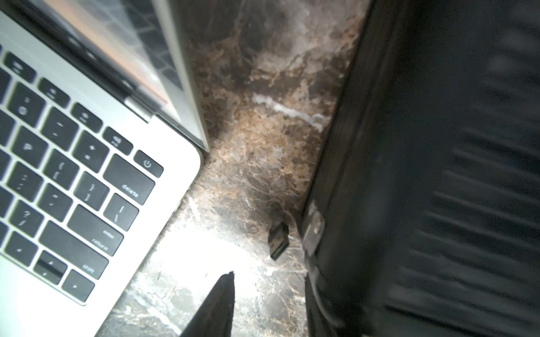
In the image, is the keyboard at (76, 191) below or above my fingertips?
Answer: Above.
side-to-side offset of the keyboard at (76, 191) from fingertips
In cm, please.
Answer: Left by 10.8 cm.
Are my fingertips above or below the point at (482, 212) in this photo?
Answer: Below.
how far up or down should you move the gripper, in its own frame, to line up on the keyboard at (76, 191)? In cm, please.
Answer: Up by 3.2 cm.
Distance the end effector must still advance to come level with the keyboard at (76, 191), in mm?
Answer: 27 mm.
